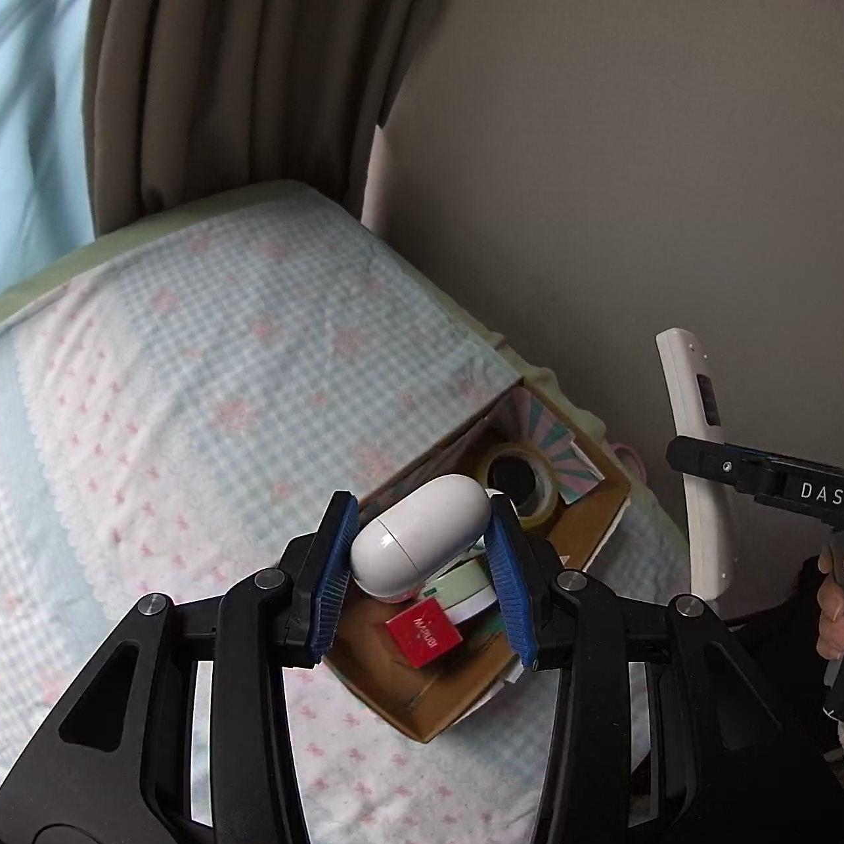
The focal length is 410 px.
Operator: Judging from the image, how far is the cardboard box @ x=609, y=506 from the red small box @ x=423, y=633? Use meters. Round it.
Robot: 0.23 m.
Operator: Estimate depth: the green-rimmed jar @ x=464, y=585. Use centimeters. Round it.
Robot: 31 cm.
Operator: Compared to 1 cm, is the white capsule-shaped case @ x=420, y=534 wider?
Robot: Yes.
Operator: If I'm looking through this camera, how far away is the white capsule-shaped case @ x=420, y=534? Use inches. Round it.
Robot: 4 in.
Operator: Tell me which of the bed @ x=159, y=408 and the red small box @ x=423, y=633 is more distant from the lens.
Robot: The bed.
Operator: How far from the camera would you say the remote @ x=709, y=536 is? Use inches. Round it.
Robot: 6 in.
